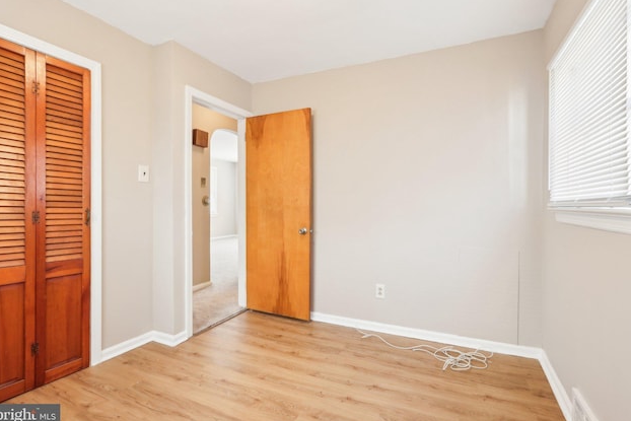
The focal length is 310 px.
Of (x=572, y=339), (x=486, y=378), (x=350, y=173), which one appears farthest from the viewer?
(x=350, y=173)

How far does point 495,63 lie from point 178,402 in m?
3.18

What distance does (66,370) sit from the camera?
2028 millimetres

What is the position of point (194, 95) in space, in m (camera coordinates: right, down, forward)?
(-1.03, -0.98, 2.65)

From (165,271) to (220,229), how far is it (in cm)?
802

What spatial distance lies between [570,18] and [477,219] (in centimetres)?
136

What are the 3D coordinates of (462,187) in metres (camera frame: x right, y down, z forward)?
(1.18, -0.19, 2.50)

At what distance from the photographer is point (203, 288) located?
4175 millimetres

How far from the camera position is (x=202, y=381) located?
6.49 ft

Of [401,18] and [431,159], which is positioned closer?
[401,18]

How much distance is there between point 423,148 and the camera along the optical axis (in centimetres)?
262

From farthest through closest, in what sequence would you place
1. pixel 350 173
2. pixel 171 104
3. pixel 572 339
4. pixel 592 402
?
pixel 350 173, pixel 171 104, pixel 572 339, pixel 592 402

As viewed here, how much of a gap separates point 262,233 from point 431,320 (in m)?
1.77

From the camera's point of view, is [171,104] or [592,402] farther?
[171,104]

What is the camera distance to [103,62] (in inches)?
87.5

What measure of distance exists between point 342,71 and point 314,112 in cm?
45

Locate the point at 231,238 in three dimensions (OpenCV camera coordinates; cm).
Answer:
(-280, 95, 1037)

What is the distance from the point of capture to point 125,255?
7.78 ft

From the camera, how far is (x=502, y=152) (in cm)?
237

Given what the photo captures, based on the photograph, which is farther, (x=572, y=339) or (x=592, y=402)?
(x=572, y=339)

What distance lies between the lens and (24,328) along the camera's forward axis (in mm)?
1825

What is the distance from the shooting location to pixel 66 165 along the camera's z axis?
202 cm

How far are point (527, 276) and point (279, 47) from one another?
2.65 meters
